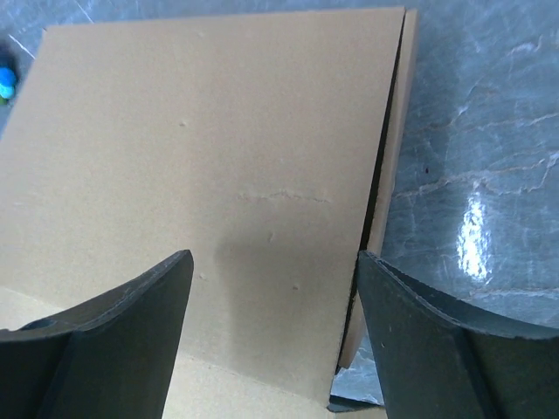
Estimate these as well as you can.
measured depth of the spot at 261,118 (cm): 16.7
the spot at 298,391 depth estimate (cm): 13.5
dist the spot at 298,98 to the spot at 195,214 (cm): 7.5
